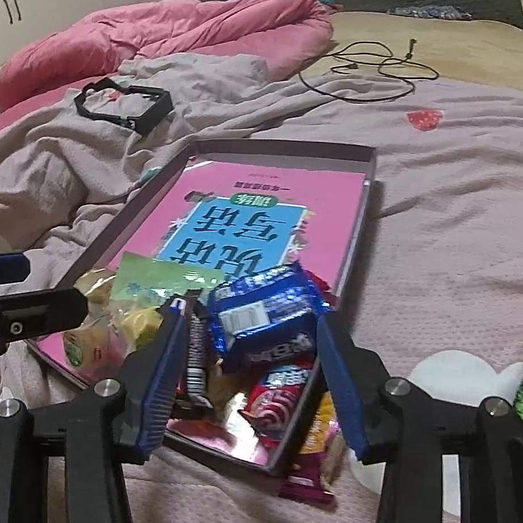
Can you tell me which is farther away, the pink duvet located at [285, 30] or the blue packet located at [266, 314]?
A) the pink duvet
B) the blue packet
A
How wide is the blue packet located at [266, 314] from the gripper's point of view?
A) 0.07m
B) 0.03m
A
depth from camera for the green packet located at [144, 283]
A) 0.34m
B) 0.24m
B
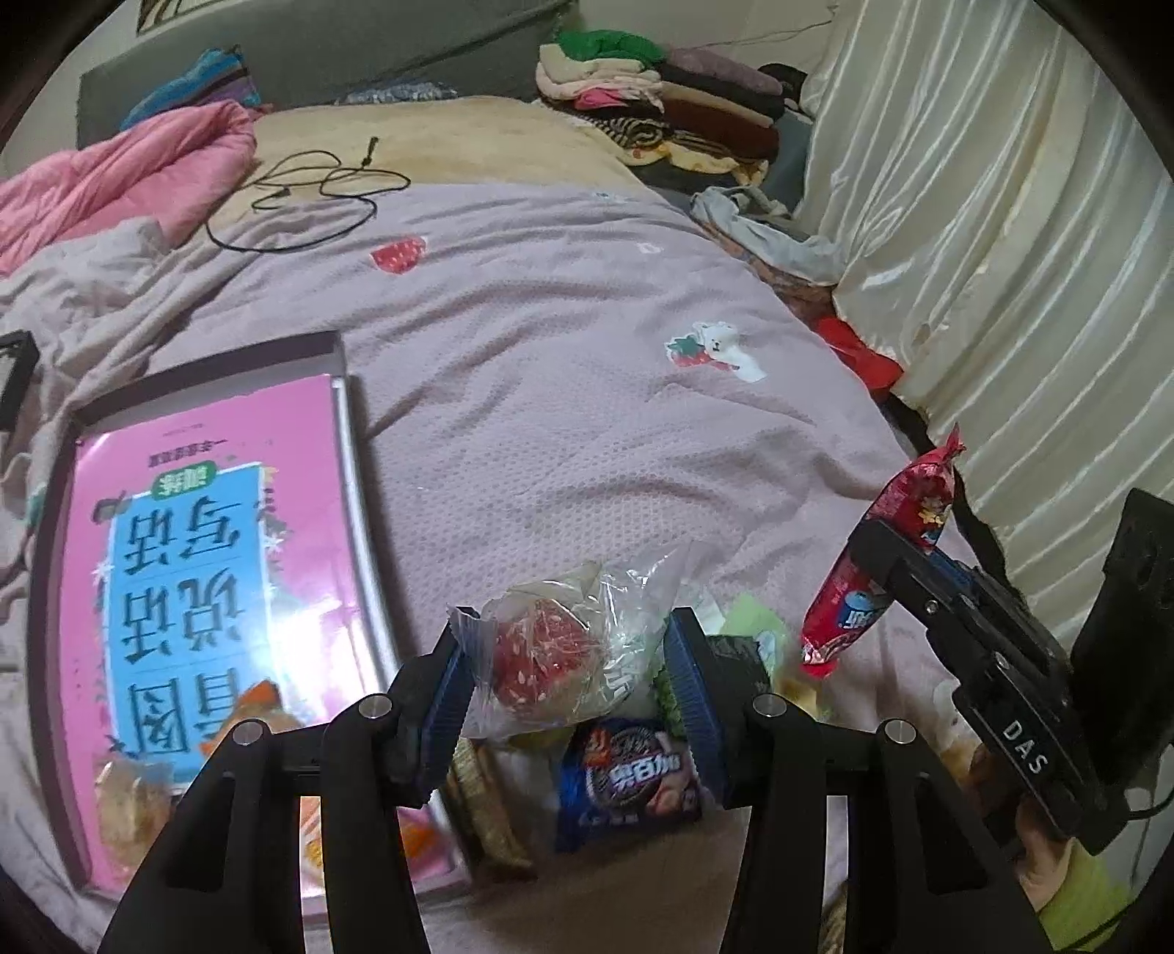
depth from camera for the red snack located at [544, 654]
A) 0.16m
B) 0.10m
C) 0.23m
D) 0.07m
B
